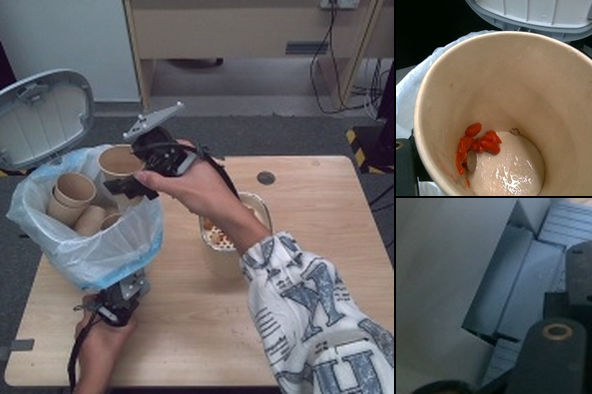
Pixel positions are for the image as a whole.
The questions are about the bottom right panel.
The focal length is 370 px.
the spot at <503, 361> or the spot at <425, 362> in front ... spot at <425, 362>
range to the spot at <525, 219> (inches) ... 4.6
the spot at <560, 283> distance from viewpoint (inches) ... 3.9
